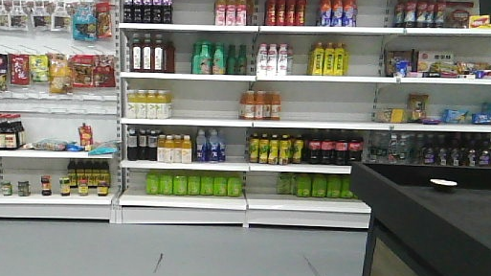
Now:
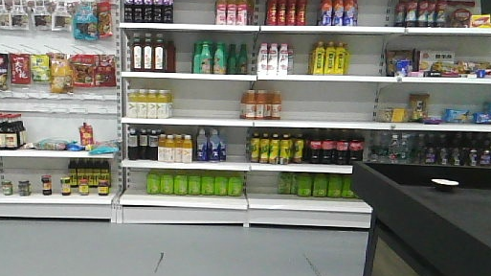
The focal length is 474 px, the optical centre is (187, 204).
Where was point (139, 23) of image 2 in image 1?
[138, 23]
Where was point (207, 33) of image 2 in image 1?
[206, 33]
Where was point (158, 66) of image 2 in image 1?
[157, 67]
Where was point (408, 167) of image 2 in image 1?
[407, 167]
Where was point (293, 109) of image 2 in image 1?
[292, 110]
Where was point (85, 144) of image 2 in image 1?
[85, 144]
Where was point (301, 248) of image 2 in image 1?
[301, 248]
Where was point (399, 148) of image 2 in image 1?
[398, 148]
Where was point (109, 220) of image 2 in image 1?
[108, 221]
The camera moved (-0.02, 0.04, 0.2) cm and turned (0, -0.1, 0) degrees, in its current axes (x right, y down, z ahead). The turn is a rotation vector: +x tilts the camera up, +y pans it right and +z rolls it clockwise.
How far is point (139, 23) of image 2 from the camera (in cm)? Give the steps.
In image 1: (138, 23)
Lens distortion: small
Without the rotation = (138, 23) rotated by (0, 0.1, 0) degrees = (139, 23)
Disparity in x = 139 − 139 = 0 px, too small to triangulate
Estimated depth ≈ 296.6 cm
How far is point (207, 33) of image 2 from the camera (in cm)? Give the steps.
In image 1: (206, 33)
Lens distortion: small
Without the rotation = (206, 33) rotated by (0, 0.1, 0) degrees = (207, 33)
Disparity in x = 207 − 207 = 0 px, too small to triangulate
Estimated depth ≈ 322.6 cm
